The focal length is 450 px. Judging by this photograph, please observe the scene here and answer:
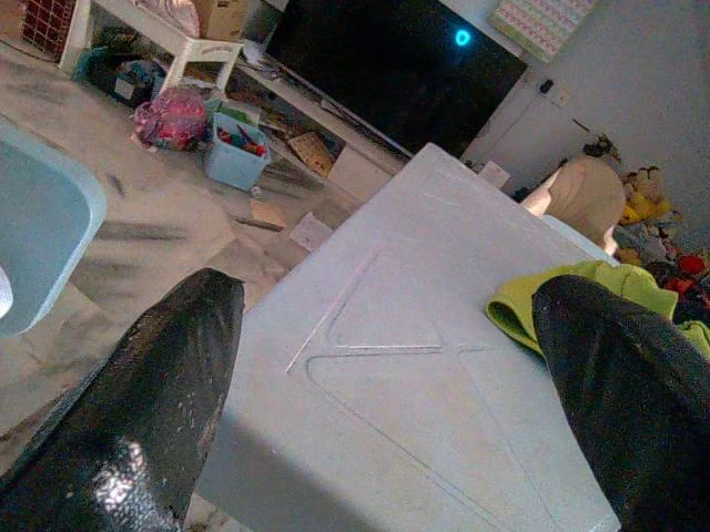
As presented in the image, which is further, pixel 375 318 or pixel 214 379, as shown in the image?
pixel 375 318

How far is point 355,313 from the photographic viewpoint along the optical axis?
22.2cm

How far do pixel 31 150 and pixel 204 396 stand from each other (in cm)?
36.1

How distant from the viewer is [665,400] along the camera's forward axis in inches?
2.52

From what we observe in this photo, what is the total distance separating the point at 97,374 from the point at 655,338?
84 mm

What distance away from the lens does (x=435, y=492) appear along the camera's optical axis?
0.16m

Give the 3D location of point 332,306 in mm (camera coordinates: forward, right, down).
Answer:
(215, -11, 22)

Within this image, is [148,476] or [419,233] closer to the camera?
[148,476]

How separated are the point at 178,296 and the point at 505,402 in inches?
7.81

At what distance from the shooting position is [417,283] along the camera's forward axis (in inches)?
11.56

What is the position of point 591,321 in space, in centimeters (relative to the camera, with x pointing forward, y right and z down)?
(8.1, 4.2, 1.1)

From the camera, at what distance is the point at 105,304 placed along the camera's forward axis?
3.484 ft

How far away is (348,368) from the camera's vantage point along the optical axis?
7.31 inches

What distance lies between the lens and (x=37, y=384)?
33.77 inches

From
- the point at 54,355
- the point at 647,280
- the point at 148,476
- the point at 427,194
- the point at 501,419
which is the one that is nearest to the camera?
the point at 148,476

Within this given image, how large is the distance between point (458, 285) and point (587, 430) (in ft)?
0.83

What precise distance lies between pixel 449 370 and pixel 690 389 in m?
0.17

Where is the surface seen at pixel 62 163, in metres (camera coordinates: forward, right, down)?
(0.353, -0.231, -0.077)

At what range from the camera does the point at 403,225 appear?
37.2cm

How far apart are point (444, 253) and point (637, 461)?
310mm

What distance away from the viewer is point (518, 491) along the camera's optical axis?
0.18m

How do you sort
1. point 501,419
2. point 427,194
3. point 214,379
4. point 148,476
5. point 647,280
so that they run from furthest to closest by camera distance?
point 427,194 → point 647,280 → point 501,419 → point 214,379 → point 148,476

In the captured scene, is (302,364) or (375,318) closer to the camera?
(302,364)
